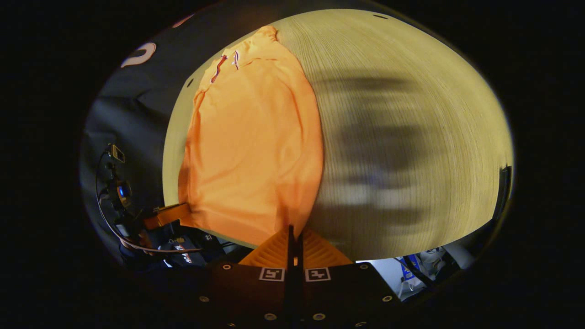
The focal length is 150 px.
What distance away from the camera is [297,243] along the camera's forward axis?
11.4 cm

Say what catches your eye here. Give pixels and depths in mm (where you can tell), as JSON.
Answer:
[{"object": "dark cloth wall", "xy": [128, 114]}, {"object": "shirt", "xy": [251, 146], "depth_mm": 177}]

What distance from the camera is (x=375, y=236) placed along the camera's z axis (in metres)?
0.111

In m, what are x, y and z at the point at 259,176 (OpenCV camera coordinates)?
(-0.039, 0.011, 0.168)

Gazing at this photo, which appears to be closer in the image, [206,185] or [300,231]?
[300,231]

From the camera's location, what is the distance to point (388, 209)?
110mm

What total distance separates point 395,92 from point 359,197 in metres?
0.135

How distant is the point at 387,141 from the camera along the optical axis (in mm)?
115

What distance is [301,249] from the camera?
0.101m

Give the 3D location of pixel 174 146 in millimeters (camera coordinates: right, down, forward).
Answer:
(-383, -78, 352)

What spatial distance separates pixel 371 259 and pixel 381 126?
155 millimetres

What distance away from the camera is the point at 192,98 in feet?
1.117

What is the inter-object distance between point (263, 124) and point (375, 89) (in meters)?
0.141

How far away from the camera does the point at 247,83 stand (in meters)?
0.197

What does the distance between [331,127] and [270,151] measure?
74 mm

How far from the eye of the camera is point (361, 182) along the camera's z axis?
0.407ft

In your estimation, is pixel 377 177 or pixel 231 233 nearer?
pixel 377 177

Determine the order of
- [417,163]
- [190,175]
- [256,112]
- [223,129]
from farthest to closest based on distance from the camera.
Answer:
1. [190,175]
2. [223,129]
3. [256,112]
4. [417,163]
